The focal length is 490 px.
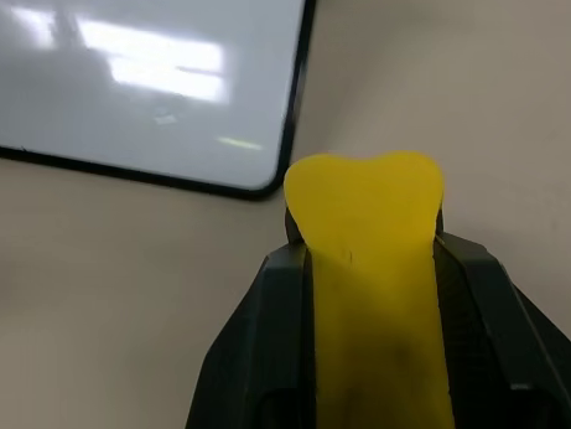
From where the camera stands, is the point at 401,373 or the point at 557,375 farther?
the point at 401,373

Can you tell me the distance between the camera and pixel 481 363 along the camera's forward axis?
65 mm

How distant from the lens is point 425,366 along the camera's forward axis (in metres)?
0.08

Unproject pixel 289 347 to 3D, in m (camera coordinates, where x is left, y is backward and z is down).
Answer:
(-0.001, -0.065, 0.018)

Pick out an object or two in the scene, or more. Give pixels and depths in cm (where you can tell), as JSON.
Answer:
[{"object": "eraser", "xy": [370, 273], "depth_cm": 8.9}, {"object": "whiteboard", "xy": [118, 37]}]

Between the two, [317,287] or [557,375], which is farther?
[317,287]

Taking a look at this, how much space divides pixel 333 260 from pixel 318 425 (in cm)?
2.8

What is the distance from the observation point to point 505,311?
67mm

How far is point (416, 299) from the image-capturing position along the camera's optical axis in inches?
3.39

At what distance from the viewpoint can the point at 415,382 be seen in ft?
0.26

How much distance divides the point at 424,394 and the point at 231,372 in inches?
1.33

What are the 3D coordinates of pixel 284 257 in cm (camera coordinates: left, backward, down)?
(0.0, -8.8, 0.8)

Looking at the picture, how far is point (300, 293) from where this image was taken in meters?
0.07

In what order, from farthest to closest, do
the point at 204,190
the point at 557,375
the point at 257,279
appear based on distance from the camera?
the point at 204,190, the point at 257,279, the point at 557,375

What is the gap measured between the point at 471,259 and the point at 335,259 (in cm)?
2.5

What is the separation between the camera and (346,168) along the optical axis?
100mm

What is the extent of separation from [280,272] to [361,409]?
0.03m

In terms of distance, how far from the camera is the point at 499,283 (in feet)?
0.24
